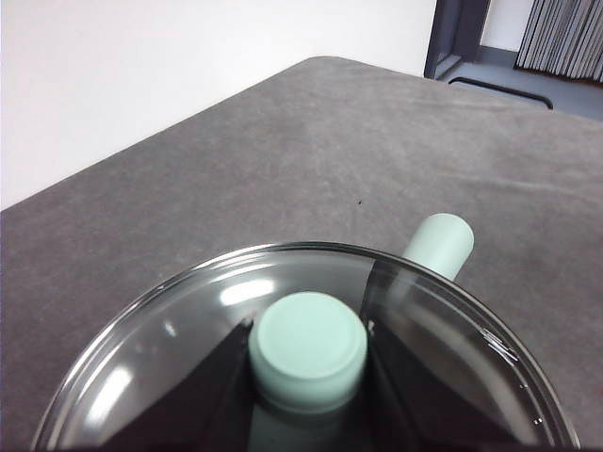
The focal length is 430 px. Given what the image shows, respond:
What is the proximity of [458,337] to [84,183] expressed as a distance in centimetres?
43.5

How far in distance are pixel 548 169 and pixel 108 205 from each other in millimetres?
500

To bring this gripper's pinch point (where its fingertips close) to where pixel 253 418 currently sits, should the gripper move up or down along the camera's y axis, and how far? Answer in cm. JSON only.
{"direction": "down", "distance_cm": 1.9}

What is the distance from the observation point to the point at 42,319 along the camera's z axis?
1.087ft

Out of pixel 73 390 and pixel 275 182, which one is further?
pixel 275 182

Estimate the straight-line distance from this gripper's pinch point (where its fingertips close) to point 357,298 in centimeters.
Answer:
6.0

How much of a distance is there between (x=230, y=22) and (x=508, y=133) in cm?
41.0

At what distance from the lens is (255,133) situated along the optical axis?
56.6cm

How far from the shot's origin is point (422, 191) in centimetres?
47.6

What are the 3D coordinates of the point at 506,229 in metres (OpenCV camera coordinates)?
(0.198, 0.003, 0.431)

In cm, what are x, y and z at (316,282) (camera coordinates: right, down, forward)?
(0.3, 2.5, 18.9)

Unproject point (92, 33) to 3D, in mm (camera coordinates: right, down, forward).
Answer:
(-222, -199, 443)

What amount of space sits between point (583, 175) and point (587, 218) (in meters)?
0.091

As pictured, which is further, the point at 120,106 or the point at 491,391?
the point at 120,106

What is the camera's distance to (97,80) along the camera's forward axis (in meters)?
0.466

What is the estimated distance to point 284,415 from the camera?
0.340 feet

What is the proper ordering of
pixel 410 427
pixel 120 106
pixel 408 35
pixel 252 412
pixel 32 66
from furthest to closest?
pixel 408 35
pixel 120 106
pixel 32 66
pixel 252 412
pixel 410 427

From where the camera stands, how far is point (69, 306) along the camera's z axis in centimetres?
34.1

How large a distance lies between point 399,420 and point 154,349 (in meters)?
0.116

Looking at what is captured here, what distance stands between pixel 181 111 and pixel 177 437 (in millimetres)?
566

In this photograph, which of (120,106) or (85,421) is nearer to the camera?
(85,421)

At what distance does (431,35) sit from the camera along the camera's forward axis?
4.233 feet

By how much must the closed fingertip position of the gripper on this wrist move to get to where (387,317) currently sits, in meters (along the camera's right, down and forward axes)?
(0.034, 0.012, 0.050)

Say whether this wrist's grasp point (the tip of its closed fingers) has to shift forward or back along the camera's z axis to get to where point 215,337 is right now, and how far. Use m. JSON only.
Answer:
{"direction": "forward", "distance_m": 0.042}

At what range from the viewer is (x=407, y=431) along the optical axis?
0.071 metres

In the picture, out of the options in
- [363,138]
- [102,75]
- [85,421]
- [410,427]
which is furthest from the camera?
[363,138]

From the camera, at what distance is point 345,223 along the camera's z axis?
43.0 cm
